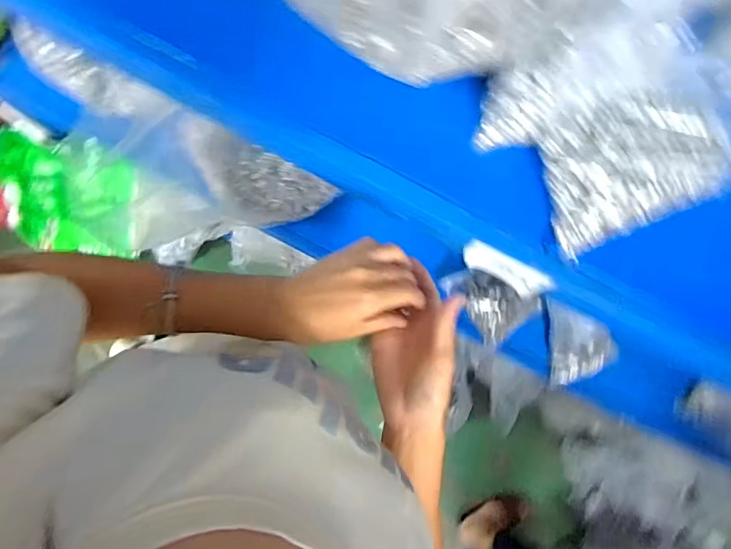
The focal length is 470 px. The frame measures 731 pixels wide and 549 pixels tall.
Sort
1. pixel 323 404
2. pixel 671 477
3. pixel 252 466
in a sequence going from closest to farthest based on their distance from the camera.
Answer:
1. pixel 252 466
2. pixel 323 404
3. pixel 671 477

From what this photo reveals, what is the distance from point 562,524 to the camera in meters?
1.35

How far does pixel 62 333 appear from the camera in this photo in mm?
249

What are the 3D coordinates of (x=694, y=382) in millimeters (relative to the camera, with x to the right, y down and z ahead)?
(607, 200, 867)

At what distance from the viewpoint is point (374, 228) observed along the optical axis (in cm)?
82.0

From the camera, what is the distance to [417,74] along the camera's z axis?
1.136ft

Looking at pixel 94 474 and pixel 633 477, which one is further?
pixel 633 477

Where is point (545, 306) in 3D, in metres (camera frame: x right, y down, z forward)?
(0.322, 0.057, 0.840)

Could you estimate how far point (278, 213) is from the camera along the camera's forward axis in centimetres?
83.2

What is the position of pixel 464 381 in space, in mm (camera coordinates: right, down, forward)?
(244, 263, 1158)

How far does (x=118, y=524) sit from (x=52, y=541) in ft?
0.08

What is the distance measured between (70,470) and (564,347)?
79.6 centimetres

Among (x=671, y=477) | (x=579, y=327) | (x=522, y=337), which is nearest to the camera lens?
(x=579, y=327)

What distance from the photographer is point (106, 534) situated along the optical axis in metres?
0.18

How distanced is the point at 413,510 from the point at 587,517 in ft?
4.26

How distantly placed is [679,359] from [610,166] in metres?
0.70

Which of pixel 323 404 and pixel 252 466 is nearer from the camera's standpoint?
pixel 252 466

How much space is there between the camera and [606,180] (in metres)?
0.39

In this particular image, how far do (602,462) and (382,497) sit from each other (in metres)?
1.26

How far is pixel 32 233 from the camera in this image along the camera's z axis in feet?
3.95

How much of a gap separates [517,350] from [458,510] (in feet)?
1.91

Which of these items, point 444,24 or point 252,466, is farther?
point 444,24

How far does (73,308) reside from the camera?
0.27 m
